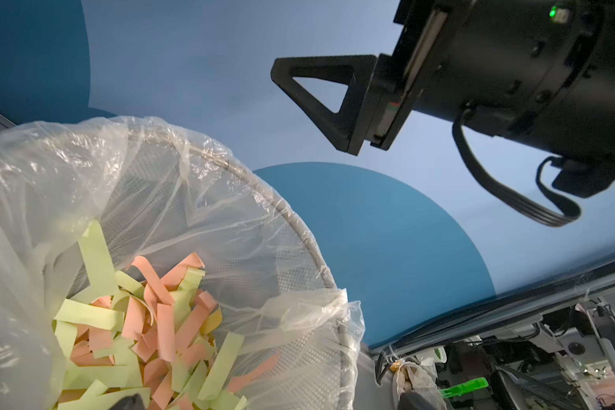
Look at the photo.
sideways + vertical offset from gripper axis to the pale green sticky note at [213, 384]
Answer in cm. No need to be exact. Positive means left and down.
[6, 16]

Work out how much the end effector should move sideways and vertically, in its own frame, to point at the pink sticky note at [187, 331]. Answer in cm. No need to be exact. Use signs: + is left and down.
[10, 13]

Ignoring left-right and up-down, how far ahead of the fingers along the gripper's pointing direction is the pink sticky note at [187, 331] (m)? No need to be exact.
0.16

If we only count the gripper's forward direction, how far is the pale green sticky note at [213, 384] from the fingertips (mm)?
122

